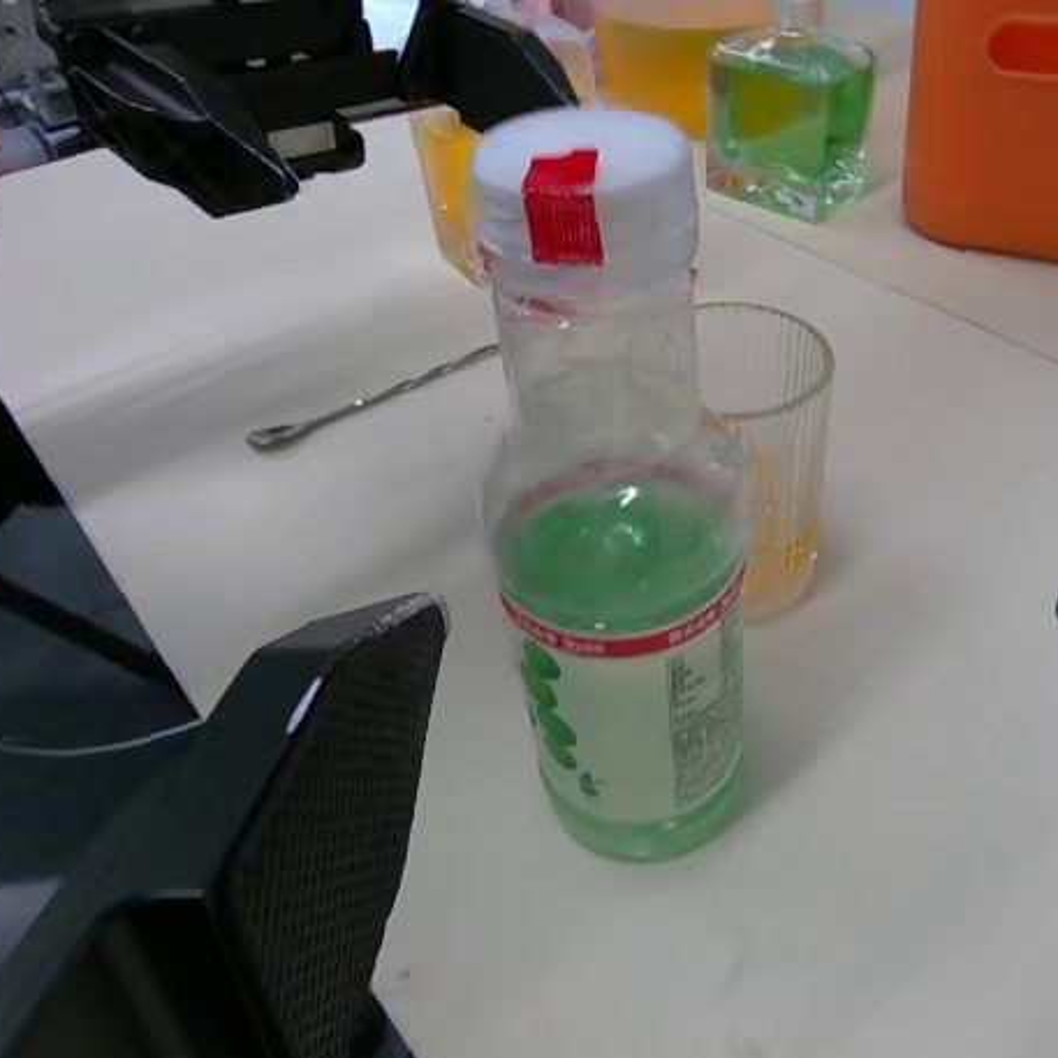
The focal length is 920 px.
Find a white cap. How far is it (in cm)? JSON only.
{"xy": [584, 195], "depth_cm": 14.1}
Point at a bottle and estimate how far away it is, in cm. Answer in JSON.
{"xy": [614, 498], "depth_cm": 18.8}
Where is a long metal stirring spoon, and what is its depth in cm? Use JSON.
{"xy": [276, 438], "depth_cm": 40.9}
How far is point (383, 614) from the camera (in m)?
0.086
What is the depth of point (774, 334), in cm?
30.3
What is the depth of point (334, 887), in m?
0.070
